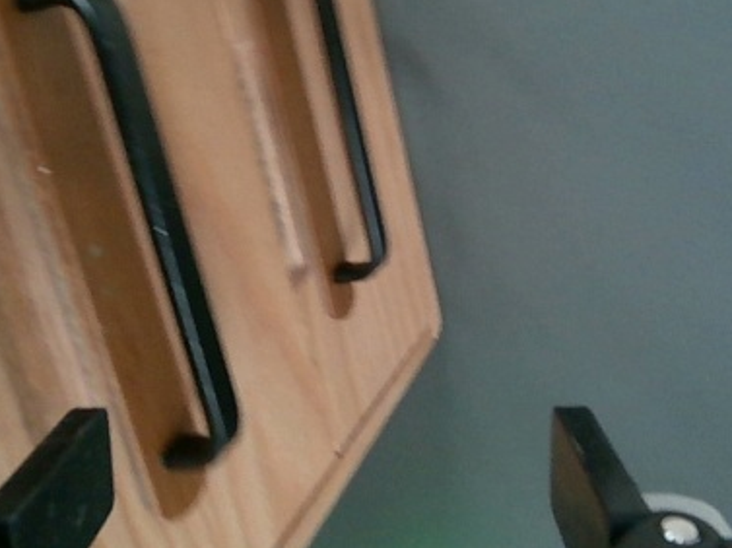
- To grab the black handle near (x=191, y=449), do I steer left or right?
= left
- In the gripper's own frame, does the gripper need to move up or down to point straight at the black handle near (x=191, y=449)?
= down
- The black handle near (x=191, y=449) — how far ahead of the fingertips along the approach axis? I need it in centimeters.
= 9.9
